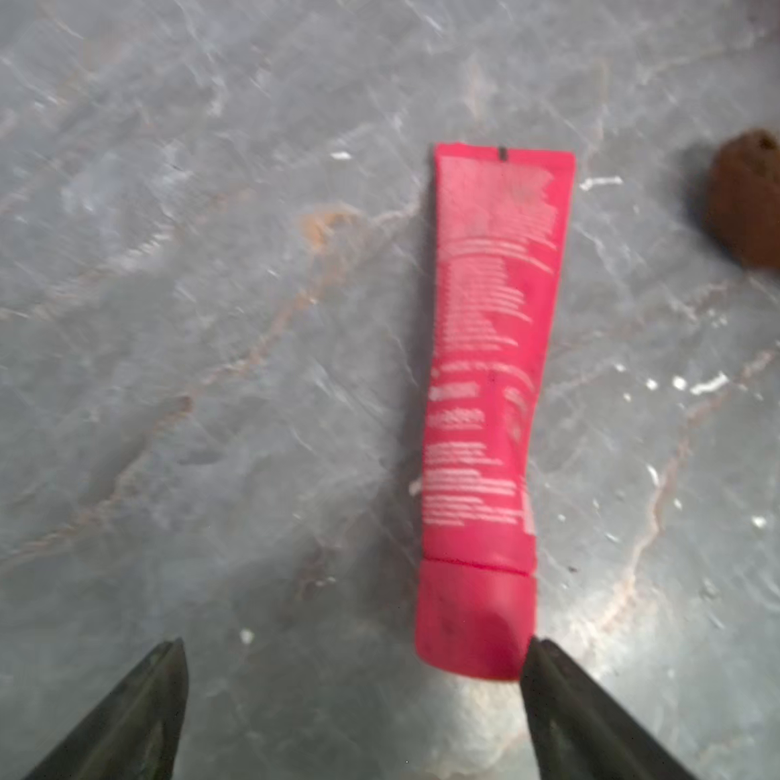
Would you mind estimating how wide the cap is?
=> Roughly 2.7 centimetres
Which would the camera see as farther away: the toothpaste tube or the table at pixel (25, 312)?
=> The table
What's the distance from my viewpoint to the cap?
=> Roughly 10.2 centimetres
